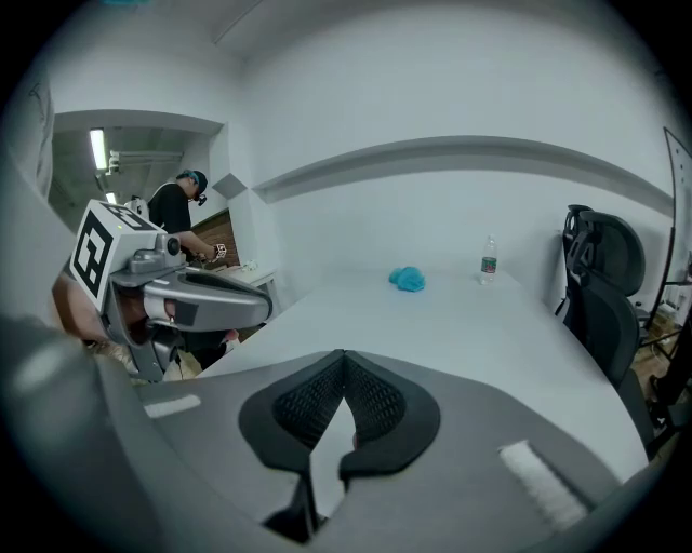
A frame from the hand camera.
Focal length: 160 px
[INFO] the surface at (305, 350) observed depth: 40.5 centimeters
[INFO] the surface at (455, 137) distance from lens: 60.5 centimeters
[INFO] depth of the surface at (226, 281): 13.0 centimeters
